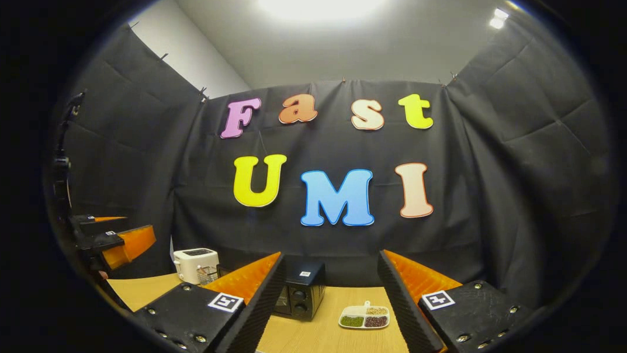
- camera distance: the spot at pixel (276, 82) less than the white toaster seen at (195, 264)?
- no
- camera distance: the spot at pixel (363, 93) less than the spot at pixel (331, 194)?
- no
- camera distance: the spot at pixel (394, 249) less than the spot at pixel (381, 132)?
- yes
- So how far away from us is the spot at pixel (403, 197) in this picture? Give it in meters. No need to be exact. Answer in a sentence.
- In camera coordinates, the spot at pixel (403, 197) has a depth of 0.78 metres.
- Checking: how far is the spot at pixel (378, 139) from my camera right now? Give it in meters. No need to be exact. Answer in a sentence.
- The spot at pixel (378, 139) has a depth from the camera of 0.89 metres.
